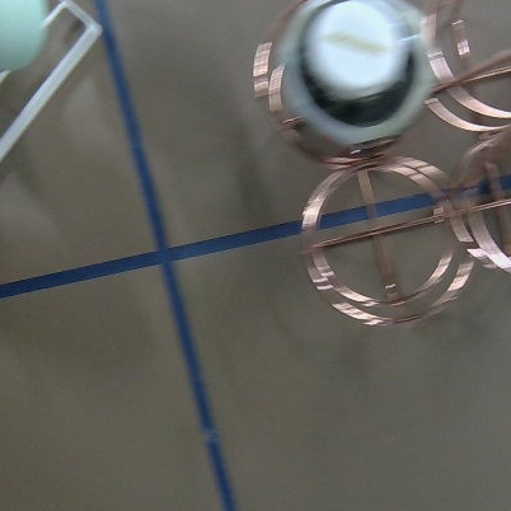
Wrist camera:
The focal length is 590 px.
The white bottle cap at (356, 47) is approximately 3.5 centimeters in width.
